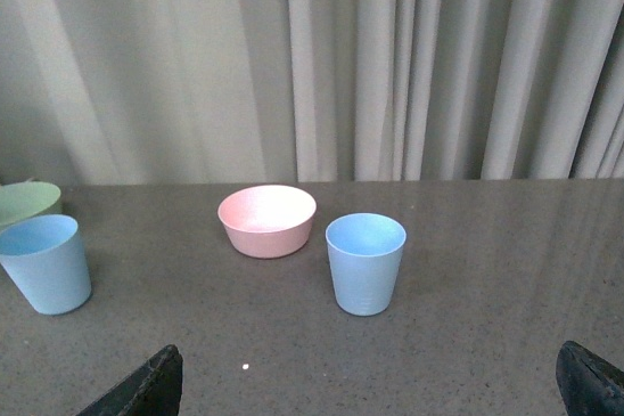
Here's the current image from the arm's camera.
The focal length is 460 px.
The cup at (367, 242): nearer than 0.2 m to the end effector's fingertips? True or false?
false
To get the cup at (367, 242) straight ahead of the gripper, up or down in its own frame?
down
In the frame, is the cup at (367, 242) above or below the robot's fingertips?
above
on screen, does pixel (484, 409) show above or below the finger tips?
below
